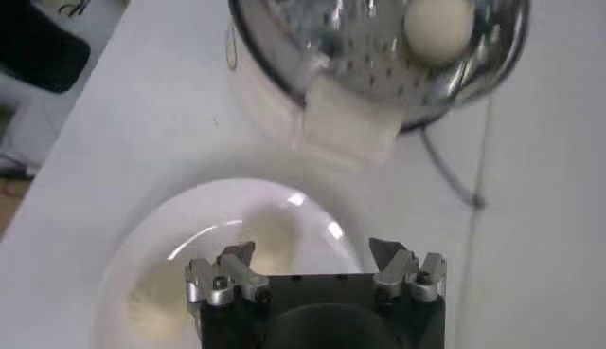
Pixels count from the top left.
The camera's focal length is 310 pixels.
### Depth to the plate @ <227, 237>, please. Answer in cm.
Maybe 39.4 centimetres.

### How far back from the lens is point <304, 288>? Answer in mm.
Close to 161 millimetres.

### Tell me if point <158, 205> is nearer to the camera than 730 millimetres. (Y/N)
Y

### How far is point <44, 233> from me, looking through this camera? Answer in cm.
I'd say 34.3 centimetres.

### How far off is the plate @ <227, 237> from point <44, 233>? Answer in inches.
Roughly 7.8 inches in a straight line.

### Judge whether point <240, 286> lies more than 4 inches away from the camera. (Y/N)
Y

